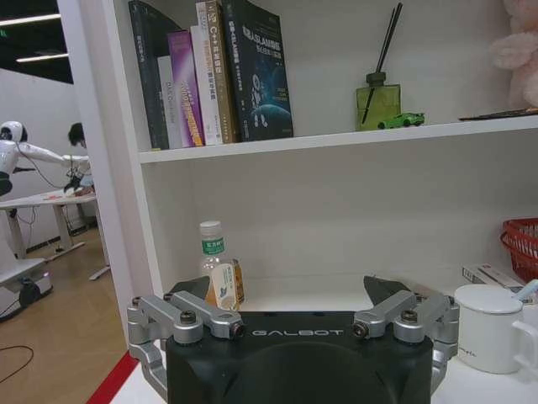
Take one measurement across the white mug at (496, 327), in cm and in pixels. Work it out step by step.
Actual size: about 11.9 cm
Edge pixels: (496, 286), (496, 373)
Size in the image = 373 - 286 = 87 px
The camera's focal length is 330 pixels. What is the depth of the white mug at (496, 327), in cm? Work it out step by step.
Distance from the camera = focal length * actual size / size in the image = 330 * 11.9 / 87 = 45.1 cm
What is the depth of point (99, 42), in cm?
77.3
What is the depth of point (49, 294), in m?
2.802
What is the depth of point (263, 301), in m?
0.730
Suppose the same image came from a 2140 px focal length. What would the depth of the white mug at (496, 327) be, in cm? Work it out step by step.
Distance from the camera = focal length * actual size / size in the image = 2140 * 11.9 / 87 = 292.7 cm
